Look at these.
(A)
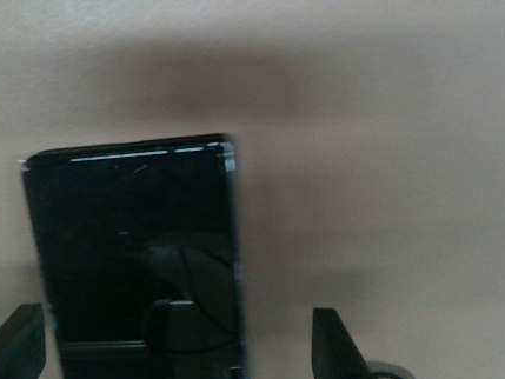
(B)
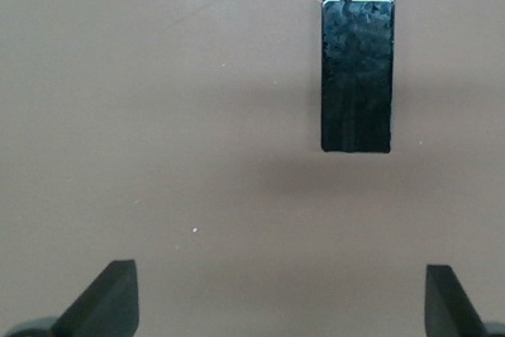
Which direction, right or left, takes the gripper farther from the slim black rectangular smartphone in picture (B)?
left
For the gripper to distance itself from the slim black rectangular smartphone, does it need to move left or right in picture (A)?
right
